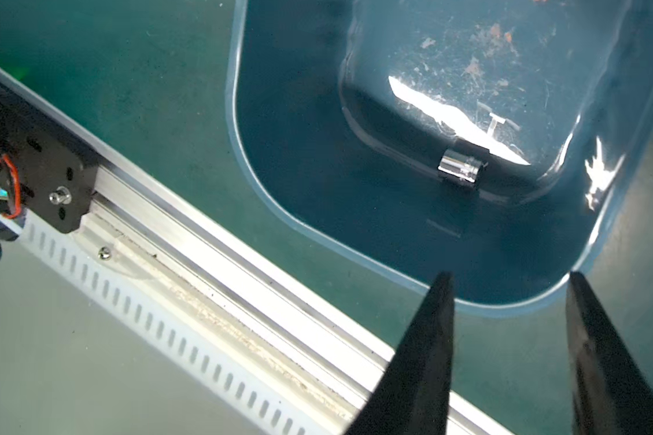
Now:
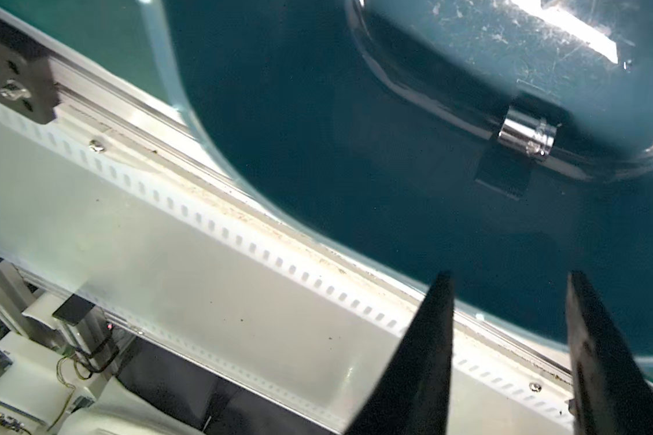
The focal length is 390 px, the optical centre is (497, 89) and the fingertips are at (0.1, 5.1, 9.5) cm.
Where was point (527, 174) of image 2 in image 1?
[461, 201]
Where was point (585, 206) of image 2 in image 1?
[503, 224]
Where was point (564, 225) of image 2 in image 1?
[487, 238]
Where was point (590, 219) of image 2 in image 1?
[506, 232]
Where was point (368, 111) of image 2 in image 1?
[344, 153]
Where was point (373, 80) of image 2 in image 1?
[351, 136]
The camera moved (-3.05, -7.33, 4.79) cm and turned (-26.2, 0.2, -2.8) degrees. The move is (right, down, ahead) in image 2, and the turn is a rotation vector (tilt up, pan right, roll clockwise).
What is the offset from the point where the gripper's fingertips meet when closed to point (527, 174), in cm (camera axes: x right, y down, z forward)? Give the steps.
In image 1: (461, 201)
Lens distortion: small
With the camera's turn undone = (461, 201) rotated by (26.2, -0.2, 2.8) degrees = (459, 17)
Shift in y = 17 - 174 = -157 px
Pixels from centre = 17 - 89 = -72 px
Depth = (focal length * move down - pixels from centre * move ahead) / shift = (390 * (-7.33) - (-72) * 4.79) / (-157) = (-2858.7 - (-344.88)) / (-157) = -2513.82 / (-157) = 16.0 cm
Right of the camera ≈ 1.2 cm
Down from the camera ≈ 3.3 cm
Offset = (right, down, depth) - fingertips = (1.2, 3.3, 16.0) - (0.1, 5.1, 9.5) = (1.1, -1.8, 6.5) cm
Would closing now pinch that exact spot? no
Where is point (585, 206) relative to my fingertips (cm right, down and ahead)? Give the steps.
In image 1: (503, 224)
Lens distortion: small
With the camera's turn undone = (503, 224) rotated by (26.2, -0.2, 2.8) degrees = (499, 41)
Shift in y = 41 - 206 = -165 px
Pixels from centre = 41 - 89 = -48 px
Depth = (focal length * move down - pixels from centre * move ahead) / shift = (390 * (-7.33) - (-48) * 4.79) / (-165) = (-2858.7 - (-229.92)) / (-165) = -2628.78 / (-165) = 15.9 cm
Right of the camera ≈ 3.6 cm
Down from the camera ≈ 4.4 cm
Offset = (right, down, depth) - fingertips = (3.6, 4.4, 15.9) - (0.1, 5.1, 9.5) = (3.5, -0.7, 6.4) cm
Would closing now pinch that exact spot? no
